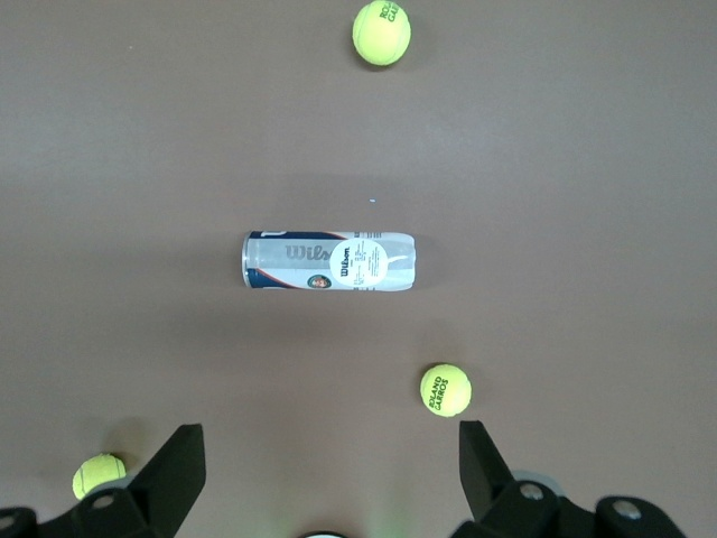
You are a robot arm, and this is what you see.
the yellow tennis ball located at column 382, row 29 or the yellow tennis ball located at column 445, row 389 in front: the yellow tennis ball located at column 382, row 29
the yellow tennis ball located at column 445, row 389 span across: 0.067 m
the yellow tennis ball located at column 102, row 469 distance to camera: 0.621 m
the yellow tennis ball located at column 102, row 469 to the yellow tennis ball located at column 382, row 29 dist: 0.700 m
